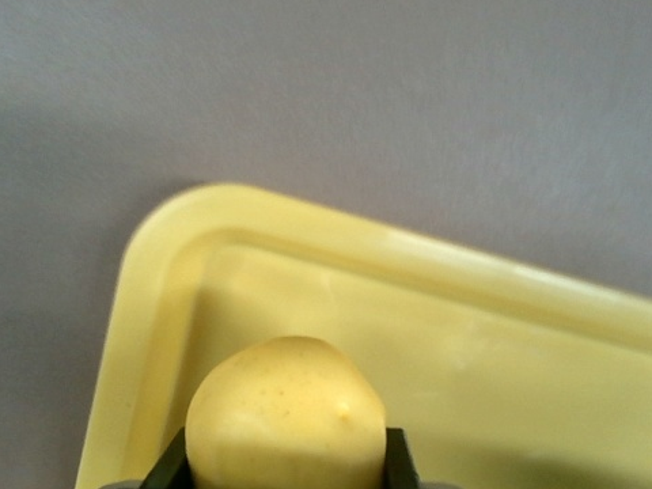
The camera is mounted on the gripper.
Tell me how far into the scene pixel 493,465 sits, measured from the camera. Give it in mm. 222 millimetres
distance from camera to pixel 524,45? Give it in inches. 8.0 inches
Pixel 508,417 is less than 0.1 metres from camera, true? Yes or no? no
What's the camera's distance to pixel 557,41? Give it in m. 0.204 metres
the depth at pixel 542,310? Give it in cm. 20.2 centimetres
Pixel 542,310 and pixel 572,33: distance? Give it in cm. 10.6 centimetres
